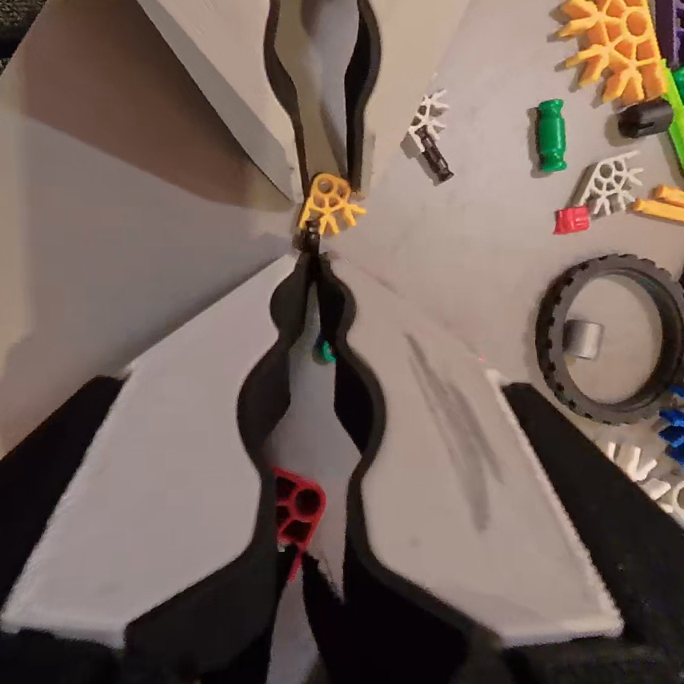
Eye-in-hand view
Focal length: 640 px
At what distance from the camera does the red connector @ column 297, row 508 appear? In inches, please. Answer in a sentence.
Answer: In this image, the depth of the red connector @ column 297, row 508 is roughly 6 inches.
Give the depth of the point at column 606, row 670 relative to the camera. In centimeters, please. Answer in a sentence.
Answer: The z-distance from the camera to the point at column 606, row 670 is 6 centimeters.
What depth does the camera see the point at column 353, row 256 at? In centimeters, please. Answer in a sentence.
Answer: Measured from the camera, the point at column 353, row 256 is 16 centimeters away.
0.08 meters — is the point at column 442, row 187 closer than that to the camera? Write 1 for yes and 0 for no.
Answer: 0
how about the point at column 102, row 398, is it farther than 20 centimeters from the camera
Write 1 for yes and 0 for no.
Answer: 0
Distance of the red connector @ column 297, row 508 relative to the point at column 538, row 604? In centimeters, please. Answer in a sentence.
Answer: The 3D distance between the point at column 538, row 604 and the red connector @ column 297, row 508 comes to 9 centimeters.
